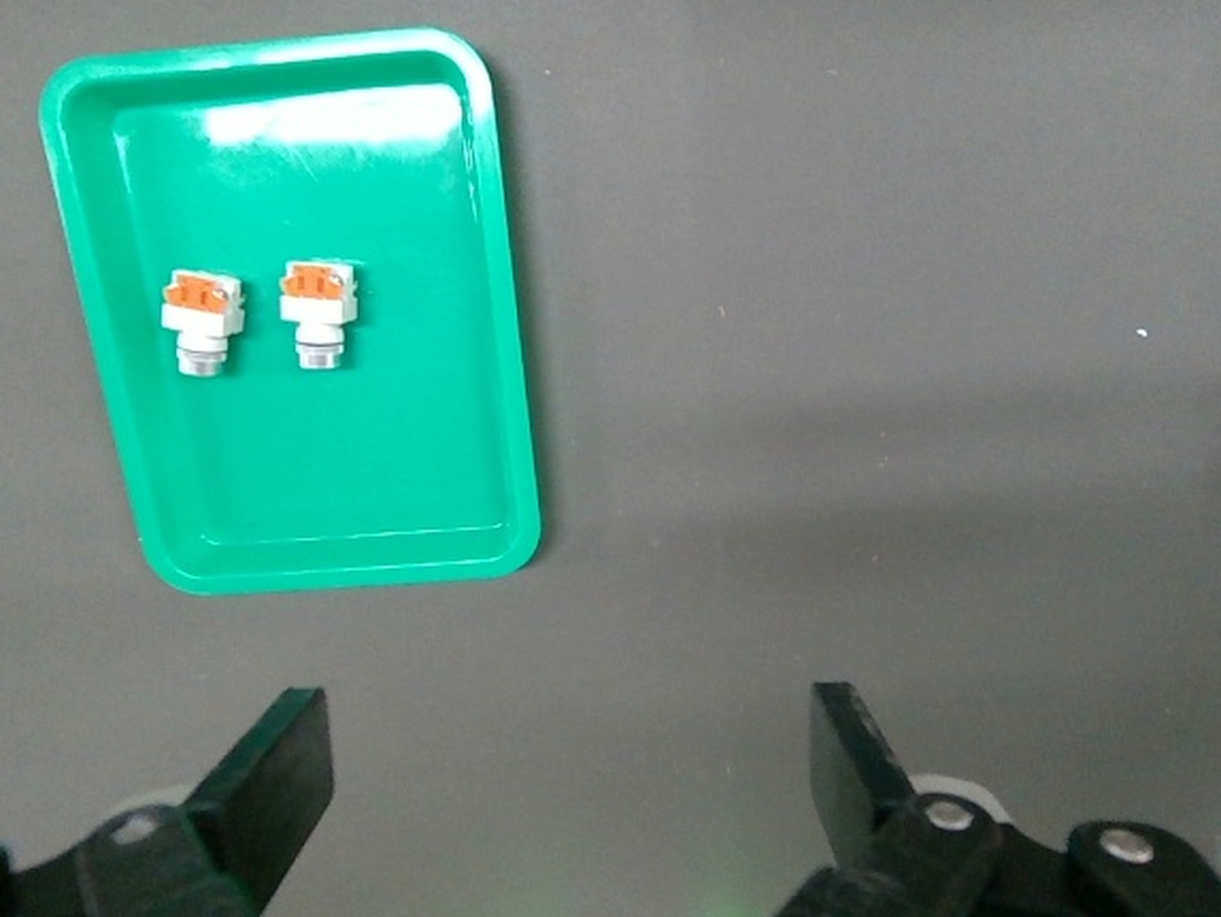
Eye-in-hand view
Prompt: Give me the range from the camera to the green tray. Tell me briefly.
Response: Approximately 0.550 m.

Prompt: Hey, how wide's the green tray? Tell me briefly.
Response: Roughly 0.269 m.

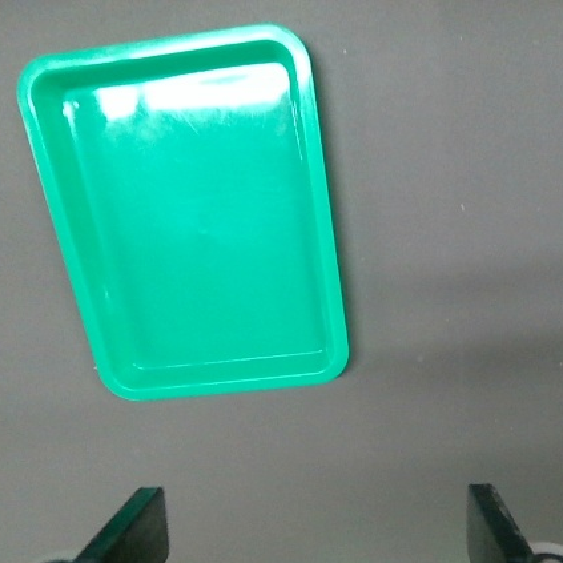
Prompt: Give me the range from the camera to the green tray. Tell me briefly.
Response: Approximately 0.490 m.

